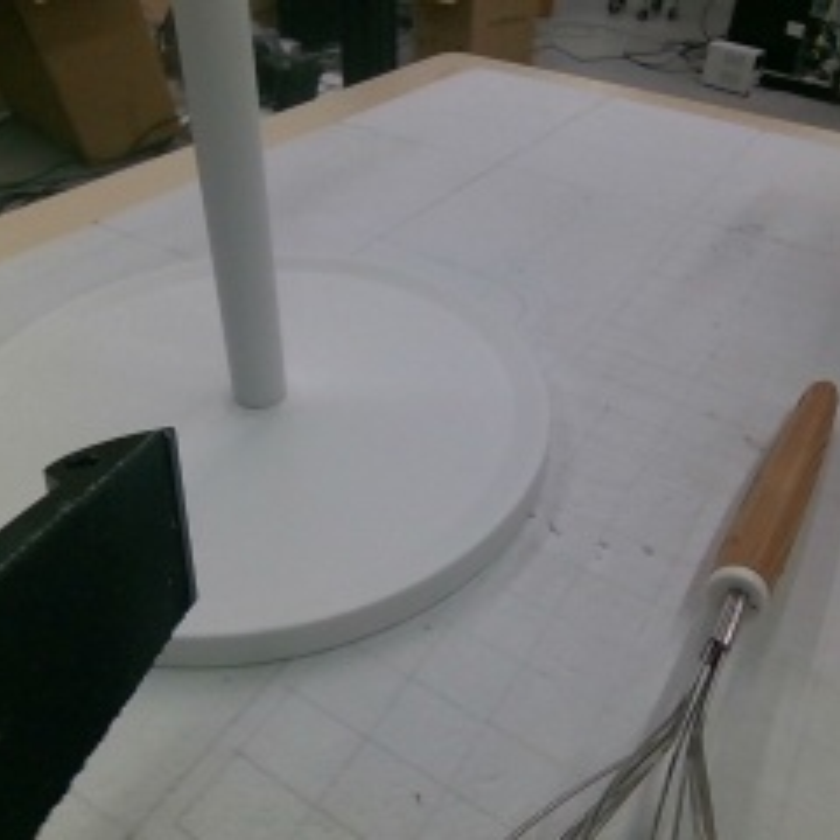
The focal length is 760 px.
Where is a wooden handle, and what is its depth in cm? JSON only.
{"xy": [771, 509], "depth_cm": 22.7}
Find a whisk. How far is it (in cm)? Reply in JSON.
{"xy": [750, 558], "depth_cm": 21.1}
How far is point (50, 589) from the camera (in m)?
0.066
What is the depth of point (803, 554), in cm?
24.5
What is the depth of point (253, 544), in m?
0.221
